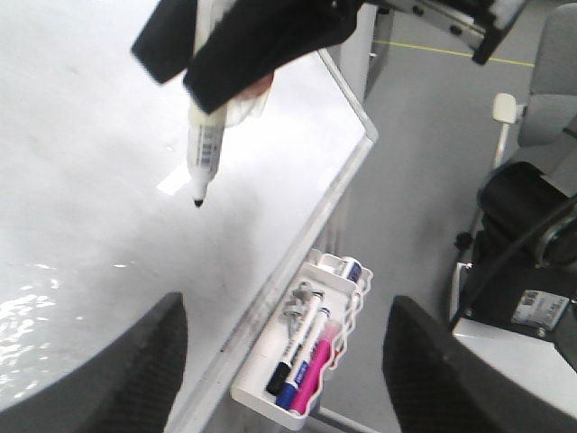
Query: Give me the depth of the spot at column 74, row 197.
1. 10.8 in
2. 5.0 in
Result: 1.
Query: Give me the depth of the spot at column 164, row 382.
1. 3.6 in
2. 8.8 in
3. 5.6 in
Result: 1.
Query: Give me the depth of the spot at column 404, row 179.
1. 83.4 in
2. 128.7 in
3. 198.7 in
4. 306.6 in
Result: 1.
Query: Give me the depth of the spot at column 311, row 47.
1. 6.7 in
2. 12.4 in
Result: 1.
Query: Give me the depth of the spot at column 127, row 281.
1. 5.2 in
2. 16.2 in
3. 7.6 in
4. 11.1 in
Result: 4.
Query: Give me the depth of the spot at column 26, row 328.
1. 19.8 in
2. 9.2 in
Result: 2.
